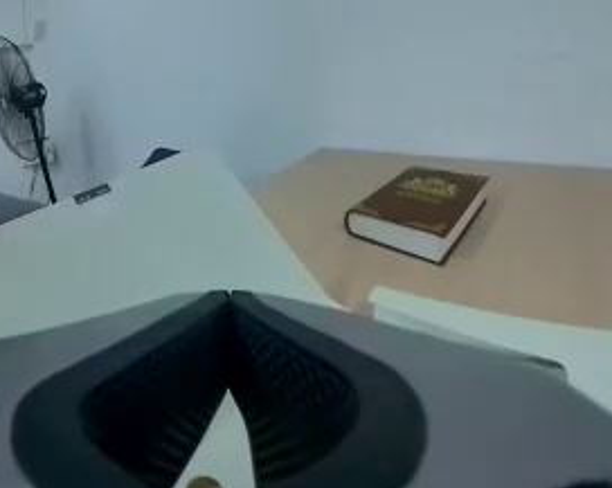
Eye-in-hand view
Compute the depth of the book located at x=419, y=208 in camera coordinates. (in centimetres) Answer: Approximately 52.0 cm.
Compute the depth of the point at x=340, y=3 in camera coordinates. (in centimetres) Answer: Approximately 73.8 cm.
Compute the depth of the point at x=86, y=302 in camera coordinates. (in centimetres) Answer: Approximately 24.3 cm.
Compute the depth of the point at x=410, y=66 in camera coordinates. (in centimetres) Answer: Approximately 74.8 cm.
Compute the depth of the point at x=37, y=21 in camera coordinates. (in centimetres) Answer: Approximately 168.3 cm.
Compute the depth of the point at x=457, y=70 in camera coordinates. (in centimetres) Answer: Approximately 70.2 cm.
